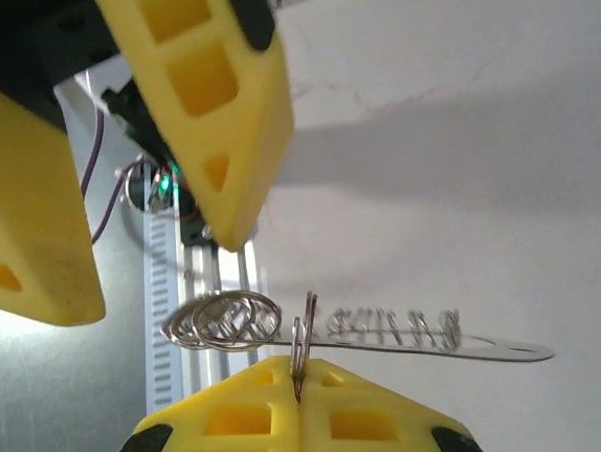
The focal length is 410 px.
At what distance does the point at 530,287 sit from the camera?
35.1 centimetres

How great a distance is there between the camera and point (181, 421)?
64 mm

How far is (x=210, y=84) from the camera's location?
7.3cm

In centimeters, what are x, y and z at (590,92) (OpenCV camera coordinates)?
(28.2, -13.0, 40.2)

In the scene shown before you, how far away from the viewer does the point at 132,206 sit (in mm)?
485

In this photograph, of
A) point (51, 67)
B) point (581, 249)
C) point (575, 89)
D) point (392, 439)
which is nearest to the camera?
point (392, 439)

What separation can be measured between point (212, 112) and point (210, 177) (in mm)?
11

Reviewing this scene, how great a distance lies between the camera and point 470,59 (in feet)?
1.471

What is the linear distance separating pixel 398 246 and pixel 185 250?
22.4 centimetres

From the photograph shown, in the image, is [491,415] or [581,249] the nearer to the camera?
[491,415]

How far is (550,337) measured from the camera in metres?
0.334

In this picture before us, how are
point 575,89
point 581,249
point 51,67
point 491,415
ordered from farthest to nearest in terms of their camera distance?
point 575,89 → point 581,249 → point 491,415 → point 51,67

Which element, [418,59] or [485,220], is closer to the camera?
[485,220]

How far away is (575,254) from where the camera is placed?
352mm

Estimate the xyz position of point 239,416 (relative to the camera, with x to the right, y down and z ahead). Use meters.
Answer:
(-0.011, 0.033, 0.071)

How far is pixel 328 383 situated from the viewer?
8.1 centimetres

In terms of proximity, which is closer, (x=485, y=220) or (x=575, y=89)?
(x=485, y=220)

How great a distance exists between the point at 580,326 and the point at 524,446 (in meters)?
0.105

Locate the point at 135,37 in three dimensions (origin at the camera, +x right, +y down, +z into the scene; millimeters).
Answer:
(-27, -30, 66)

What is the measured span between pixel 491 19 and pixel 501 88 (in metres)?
0.095

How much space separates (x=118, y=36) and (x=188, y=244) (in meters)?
0.388

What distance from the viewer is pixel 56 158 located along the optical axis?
0.331 feet

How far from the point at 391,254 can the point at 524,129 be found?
0.181m
